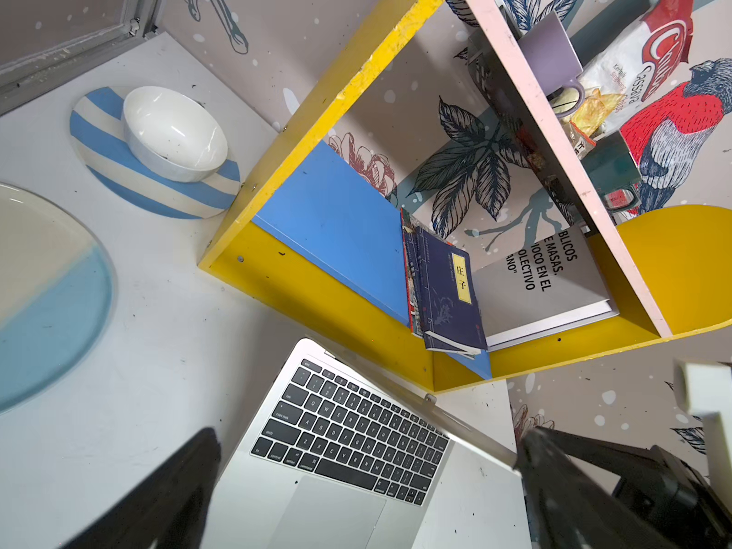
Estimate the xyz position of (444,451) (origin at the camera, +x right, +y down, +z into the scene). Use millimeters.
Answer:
(118, 250, 470)

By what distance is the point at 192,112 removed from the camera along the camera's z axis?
1.418 ft

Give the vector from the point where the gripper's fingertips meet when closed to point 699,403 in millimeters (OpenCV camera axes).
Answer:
(196, 23, 84)

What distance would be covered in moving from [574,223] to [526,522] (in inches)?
25.70

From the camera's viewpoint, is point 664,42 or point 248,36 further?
point 248,36

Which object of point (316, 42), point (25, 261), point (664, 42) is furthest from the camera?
point (316, 42)

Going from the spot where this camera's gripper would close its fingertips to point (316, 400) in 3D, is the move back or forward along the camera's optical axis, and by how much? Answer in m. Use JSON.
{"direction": "forward", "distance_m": 0.241}

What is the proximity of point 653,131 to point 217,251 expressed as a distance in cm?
80.0

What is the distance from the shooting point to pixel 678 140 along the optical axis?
0.580m

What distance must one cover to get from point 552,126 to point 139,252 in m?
0.447

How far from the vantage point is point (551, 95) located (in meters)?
0.430

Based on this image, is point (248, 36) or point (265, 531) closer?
point (265, 531)

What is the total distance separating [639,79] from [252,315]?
2.102 feet

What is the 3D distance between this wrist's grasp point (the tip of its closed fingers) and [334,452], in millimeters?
297

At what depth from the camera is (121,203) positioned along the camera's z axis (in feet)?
1.258

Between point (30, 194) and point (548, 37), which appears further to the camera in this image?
point (548, 37)

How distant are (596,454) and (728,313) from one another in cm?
34.3

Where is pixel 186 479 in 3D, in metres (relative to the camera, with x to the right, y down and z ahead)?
(-0.045, 0.048, 0.079)

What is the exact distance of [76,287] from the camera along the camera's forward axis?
1.044ft

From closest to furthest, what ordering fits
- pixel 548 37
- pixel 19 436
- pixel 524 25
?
pixel 19 436
pixel 548 37
pixel 524 25

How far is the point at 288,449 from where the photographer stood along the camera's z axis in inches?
12.82

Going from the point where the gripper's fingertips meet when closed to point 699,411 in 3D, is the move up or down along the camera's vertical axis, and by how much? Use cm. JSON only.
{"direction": "down", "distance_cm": 2.8}

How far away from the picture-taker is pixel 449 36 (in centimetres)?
53.0

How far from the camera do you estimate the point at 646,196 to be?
2.206 feet

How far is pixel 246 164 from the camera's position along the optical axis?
546 millimetres

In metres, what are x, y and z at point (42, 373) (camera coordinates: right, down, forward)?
(-0.286, 0.082, 0.280)

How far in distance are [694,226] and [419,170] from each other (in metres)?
0.482
